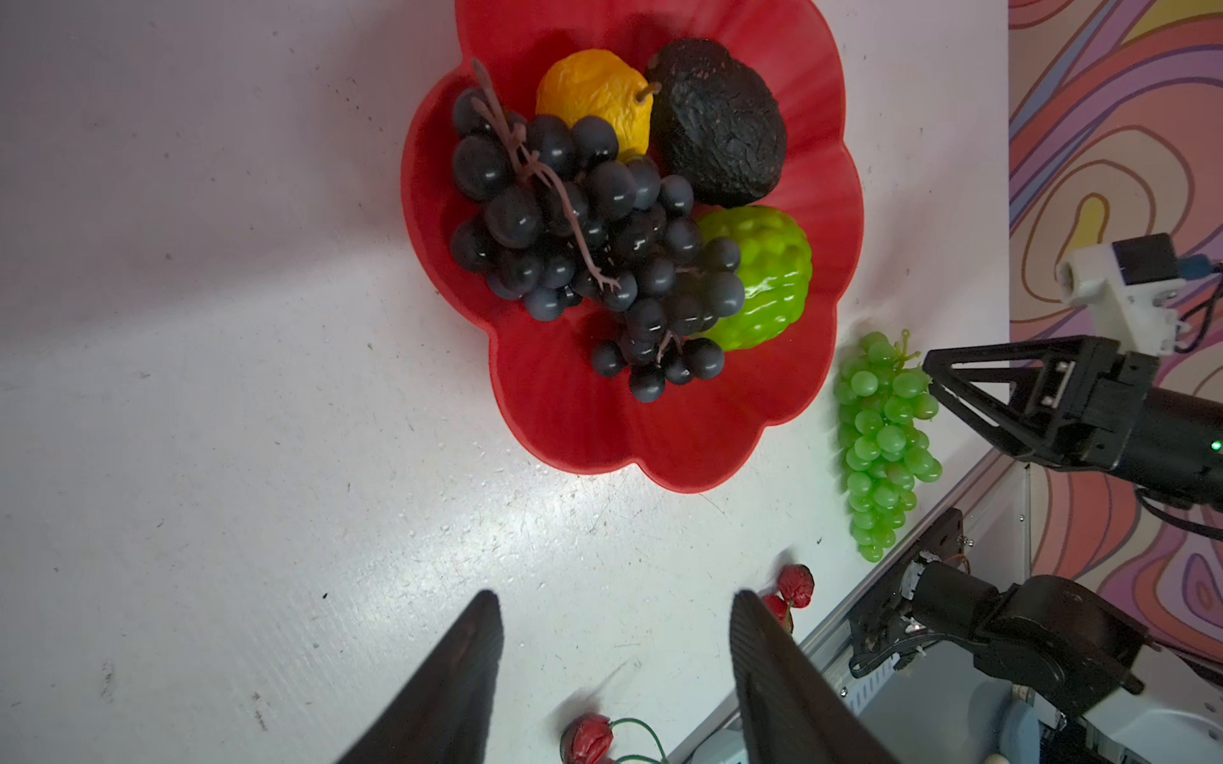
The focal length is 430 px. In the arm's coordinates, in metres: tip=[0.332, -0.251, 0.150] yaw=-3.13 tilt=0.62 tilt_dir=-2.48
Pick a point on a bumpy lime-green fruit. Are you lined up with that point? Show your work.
Bumpy lime-green fruit: pixel (774, 272)
Where the gripper would land if lowered straight down: (471, 457)
Error right in the picture ≈ 0.126 m
Error up in the picture ≈ 0.085 m
Picture right, in the arm's axes = (cos(yaw), sin(yaw)) = (cos(-3.13), sin(-3.13)) = (-1.000, -0.012)
Picture up, in the arm's axes = (-sin(yaw), cos(yaw)) = (0.012, -1.000)
Move = error right × picture right + error up × picture up = 0.126 × (-1.000, -0.012) + 0.085 × (0.012, -1.000) = (-0.125, -0.087) m
Goal = tip + move = (0.332, -0.251) + (-0.125, -0.087) = (0.207, -0.338) m
Distance to move = √((-0.125)² + (-0.087)²) = 0.152 m
Lined up (within 0.02 m)? 0.152 ≥ 0.02, so no
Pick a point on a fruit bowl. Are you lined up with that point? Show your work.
Fruit bowl: pixel (575, 417)
Where the gripper would land if lowered straight down: (471, 457)
Error right in the picture ≈ 0.041 m
Error up in the picture ≈ 0.021 m
Picture right, in the arm's axes = (cos(yaw), sin(yaw)) = (cos(-3.13), sin(-3.13)) = (-1.000, -0.012)
Picture up, in the arm's axes = (-sin(yaw), cos(yaw)) = (0.012, -1.000)
Move = error right × picture right + error up × picture up = 0.041 × (-1.000, -0.012) + 0.021 × (0.012, -1.000) = (-0.041, -0.021) m
Goal = tip + move = (0.332, -0.251) + (-0.041, -0.021) = (0.291, -0.272) m
Distance to move = √((-0.041)² + (-0.021)²) = 0.046 m
Lined up (within 0.02 m)? 0.046 ≥ 0.02, so no
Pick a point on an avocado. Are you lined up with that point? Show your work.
Avocado: pixel (715, 120)
Where the gripper would land if lowered straight down: (471, 457)
Error right in the picture ≈ 0.101 m
Error up in the picture ≈ 0.148 m
Picture right, in the arm's axes = (cos(yaw), sin(yaw)) = (cos(-3.13), sin(-3.13)) = (-1.000, -0.012)
Picture up, in the arm's axes = (-sin(yaw), cos(yaw)) = (0.012, -1.000)
Move = error right × picture right + error up × picture up = 0.101 × (-1.000, -0.012) + 0.148 × (0.012, -1.000) = (-0.099, -0.149) m
Goal = tip + move = (0.332, -0.251) + (-0.099, -0.149) = (0.233, -0.400) m
Distance to move = √((-0.099)² + (-0.149)²) = 0.179 m
Lined up (within 0.02 m)? 0.179 ≥ 0.02, so no
